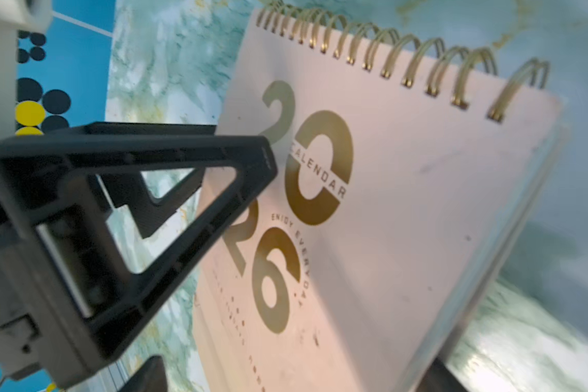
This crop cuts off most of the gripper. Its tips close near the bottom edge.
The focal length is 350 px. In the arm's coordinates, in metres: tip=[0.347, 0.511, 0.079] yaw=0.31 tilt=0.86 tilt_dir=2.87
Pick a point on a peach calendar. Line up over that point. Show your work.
Peach calendar: pixel (383, 223)
Going straight down, the gripper lands at: (338, 341)
Offset right in the picture ≈ 0.013 m
Offset up in the picture ≈ 0.038 m
Picture right, in the arm's axes = (cos(yaw), sin(yaw)) = (cos(0.31), sin(0.31)) = (0.952, 0.305)
Picture up, in the arm's axes = (-sin(yaw), cos(yaw)) = (-0.305, 0.952)
Move = offset right × picture right + offset up × picture up = 0.013 × (0.952, 0.305) + 0.038 × (-0.305, 0.952) = (0.001, 0.040) m
New position = tip + move = (0.347, 0.511) + (0.001, 0.040) = (0.348, 0.551) m
Length of the move = √(0.001² + 0.040²) = 0.040 m
Lined up before the move (within 0.02 m)? 0.040 ≥ 0.02, so no
